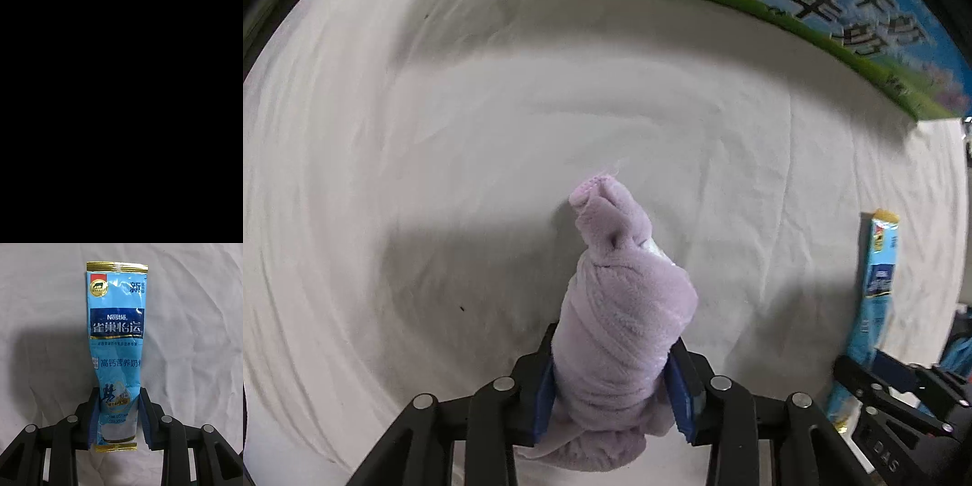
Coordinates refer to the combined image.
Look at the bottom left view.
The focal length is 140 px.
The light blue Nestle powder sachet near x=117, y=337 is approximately 32 mm in width.
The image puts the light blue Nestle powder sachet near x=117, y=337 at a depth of 85 mm.
